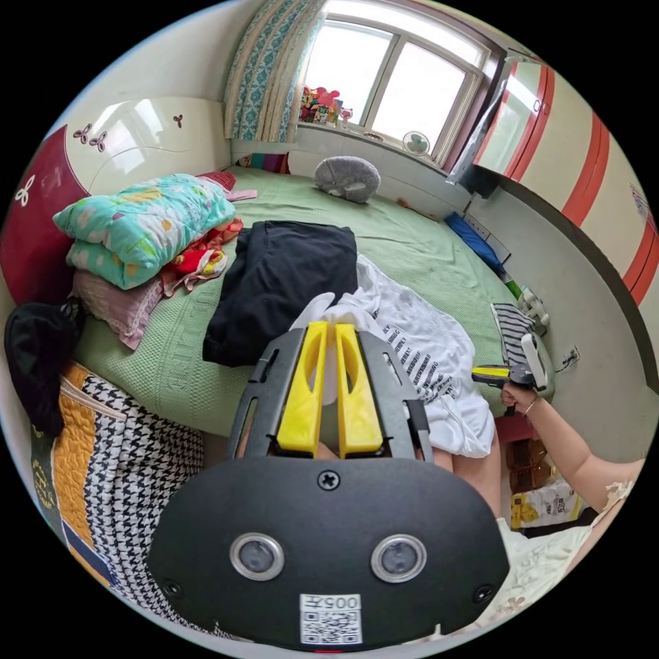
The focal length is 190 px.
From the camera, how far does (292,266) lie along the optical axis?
40.7 cm

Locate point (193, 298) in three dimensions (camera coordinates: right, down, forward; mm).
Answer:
(-388, -100, 448)

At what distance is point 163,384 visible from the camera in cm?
31.8

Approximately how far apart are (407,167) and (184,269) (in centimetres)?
201.9

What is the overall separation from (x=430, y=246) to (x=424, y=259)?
0.937ft

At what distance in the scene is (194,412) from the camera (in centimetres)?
33.6

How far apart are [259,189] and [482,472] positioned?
5.565 ft

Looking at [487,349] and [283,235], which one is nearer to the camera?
[283,235]

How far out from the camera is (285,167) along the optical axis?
1.33 m

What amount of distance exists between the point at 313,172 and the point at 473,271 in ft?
5.22

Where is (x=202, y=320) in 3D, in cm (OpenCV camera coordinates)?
(-33.0, -3.6, 42.5)

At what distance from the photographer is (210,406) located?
34.8cm

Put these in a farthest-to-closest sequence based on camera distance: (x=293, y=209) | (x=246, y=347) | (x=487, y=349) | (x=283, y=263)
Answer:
(x=293, y=209)
(x=487, y=349)
(x=283, y=263)
(x=246, y=347)

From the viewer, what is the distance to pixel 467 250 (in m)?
1.33

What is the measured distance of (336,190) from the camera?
1198mm

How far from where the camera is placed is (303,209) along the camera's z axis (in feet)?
3.05

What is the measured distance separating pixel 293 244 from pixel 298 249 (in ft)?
0.07

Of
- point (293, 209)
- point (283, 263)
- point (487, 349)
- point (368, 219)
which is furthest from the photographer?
point (368, 219)

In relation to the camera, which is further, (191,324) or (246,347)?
(191,324)

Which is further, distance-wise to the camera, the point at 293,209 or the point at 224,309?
the point at 293,209

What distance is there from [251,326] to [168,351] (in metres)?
0.26

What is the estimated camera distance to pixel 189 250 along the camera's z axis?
46.0 centimetres

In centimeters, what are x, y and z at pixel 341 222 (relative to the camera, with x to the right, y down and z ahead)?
(4.5, -58.9, 91.6)
